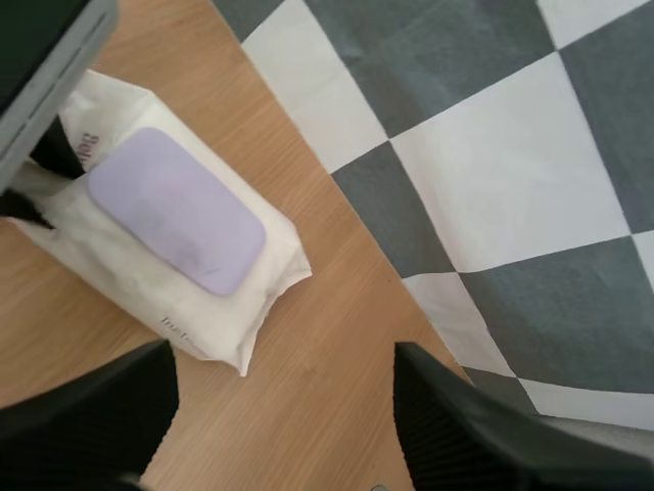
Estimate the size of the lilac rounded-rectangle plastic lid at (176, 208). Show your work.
True size ≈ 11.0 cm
Edges: (112, 152), (248, 270)
Apparent size = √((248 − 112)² + (270 − 152)²) = 180 px
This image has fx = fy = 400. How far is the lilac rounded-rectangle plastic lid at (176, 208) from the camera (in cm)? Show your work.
Depth = focal length × true size ÷ apparent size = 400 × 11.0 ÷ 180 = 24.4 cm
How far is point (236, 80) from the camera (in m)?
0.381
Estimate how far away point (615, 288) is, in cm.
33.9
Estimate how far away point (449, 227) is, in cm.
40.2
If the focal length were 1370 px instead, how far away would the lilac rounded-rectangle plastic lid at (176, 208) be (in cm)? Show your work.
Depth = focal length × true size ÷ apparent size = 1370 × 11.0 ÷ 180 = 83.7 cm
